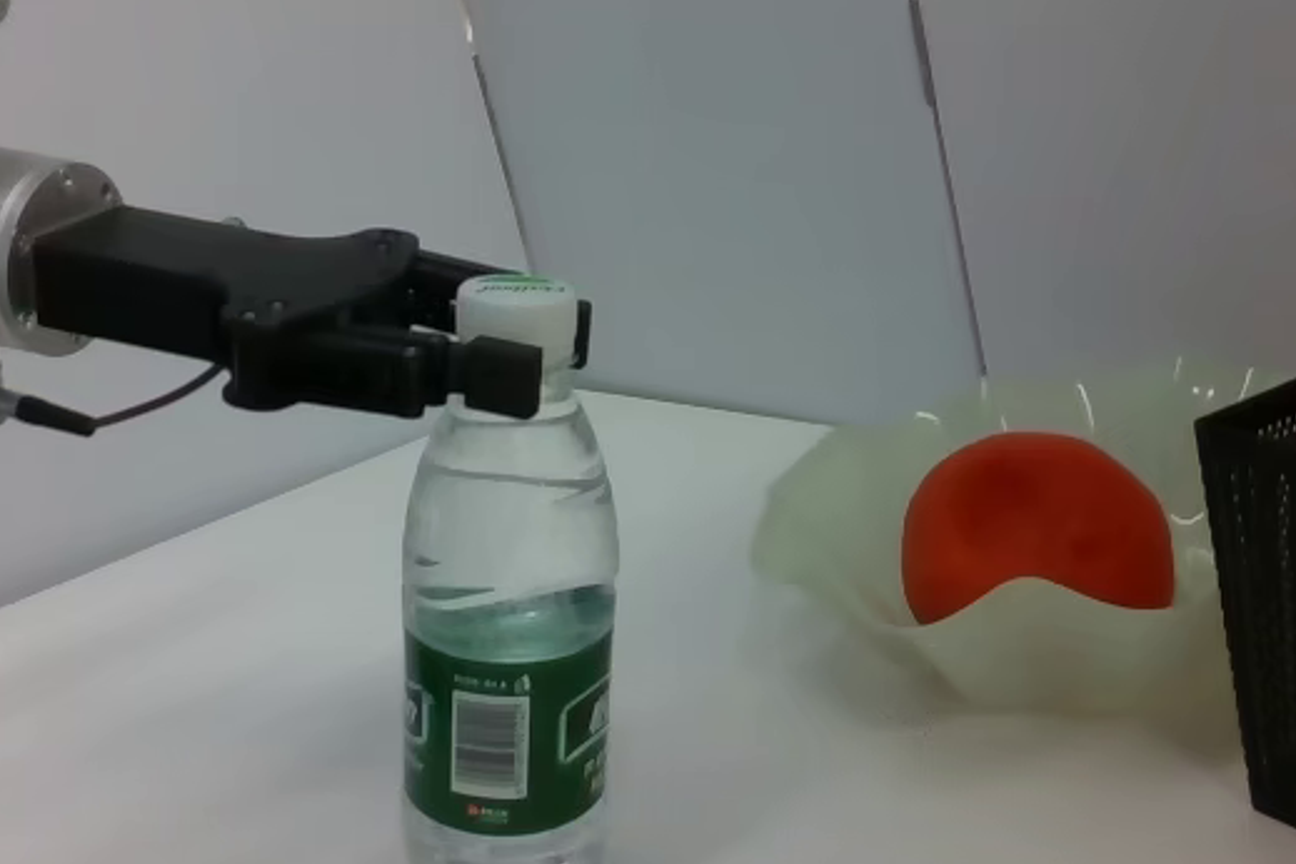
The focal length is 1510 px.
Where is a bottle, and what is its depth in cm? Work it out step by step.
Location: (510, 545)
Edge pixels: (405, 596), (613, 596)
Apparent size = 613 - 405 = 208 px
True size ≈ 5.6 cm
Distance from the camera = focal length × true size / apparent size = 1510 × 5.6 / 208 = 40.7 cm
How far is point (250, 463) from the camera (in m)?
0.921
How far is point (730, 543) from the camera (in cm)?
67.6
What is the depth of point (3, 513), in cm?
84.4
